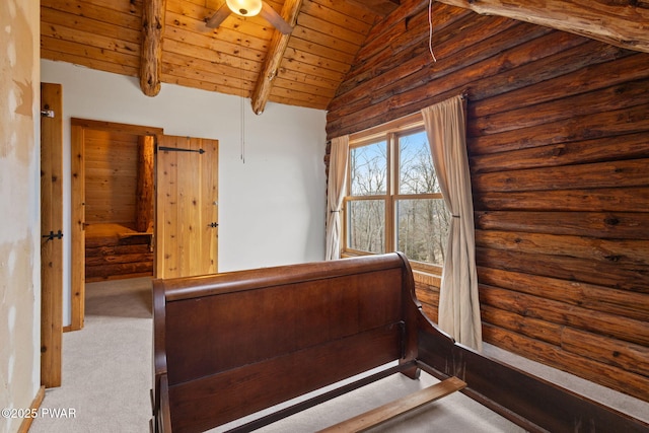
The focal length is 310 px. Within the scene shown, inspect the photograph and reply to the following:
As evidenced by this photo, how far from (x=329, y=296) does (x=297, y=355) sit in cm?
36

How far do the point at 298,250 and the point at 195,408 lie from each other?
3.59m

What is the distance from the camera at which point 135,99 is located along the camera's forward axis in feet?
12.5

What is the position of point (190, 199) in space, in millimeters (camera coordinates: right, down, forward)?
(-1759, -226, 4008)

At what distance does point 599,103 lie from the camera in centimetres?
213

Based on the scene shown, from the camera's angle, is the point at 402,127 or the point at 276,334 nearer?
the point at 276,334

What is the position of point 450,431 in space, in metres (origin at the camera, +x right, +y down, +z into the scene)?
(0.70, 1.19, 1.70)

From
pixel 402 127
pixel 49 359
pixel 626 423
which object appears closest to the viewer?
pixel 626 423

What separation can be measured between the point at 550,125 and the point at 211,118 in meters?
3.89

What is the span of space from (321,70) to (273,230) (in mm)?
2487

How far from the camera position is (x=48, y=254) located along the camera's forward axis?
2.21 m

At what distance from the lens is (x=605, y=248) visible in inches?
83.6

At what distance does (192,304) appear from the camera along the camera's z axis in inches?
55.4

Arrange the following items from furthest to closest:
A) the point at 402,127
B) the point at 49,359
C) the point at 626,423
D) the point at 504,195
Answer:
the point at 402,127
the point at 504,195
the point at 49,359
the point at 626,423

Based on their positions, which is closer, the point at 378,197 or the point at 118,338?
the point at 118,338

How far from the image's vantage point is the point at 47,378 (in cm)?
217

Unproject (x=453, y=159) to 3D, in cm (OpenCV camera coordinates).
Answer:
(123, -54, 291)

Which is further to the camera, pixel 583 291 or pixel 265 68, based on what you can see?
pixel 265 68

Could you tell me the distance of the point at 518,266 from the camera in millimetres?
2584

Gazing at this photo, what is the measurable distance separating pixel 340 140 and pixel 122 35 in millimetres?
2924

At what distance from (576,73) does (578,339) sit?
1.94 meters

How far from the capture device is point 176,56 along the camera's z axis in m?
3.75

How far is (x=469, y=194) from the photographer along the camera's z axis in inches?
112
